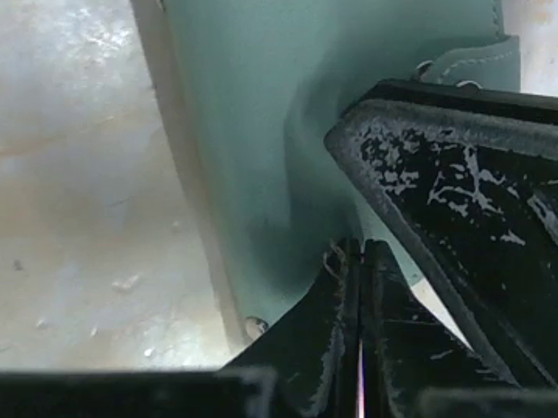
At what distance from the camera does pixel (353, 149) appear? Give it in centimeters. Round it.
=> Close to 13 cm.
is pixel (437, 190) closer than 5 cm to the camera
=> no
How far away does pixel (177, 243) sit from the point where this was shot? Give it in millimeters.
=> It's roughly 141 mm from the lens.
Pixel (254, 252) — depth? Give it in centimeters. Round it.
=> I'd say 14 cm.
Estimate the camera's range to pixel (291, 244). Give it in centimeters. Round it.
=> Maybe 14 cm.
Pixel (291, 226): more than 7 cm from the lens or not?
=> yes
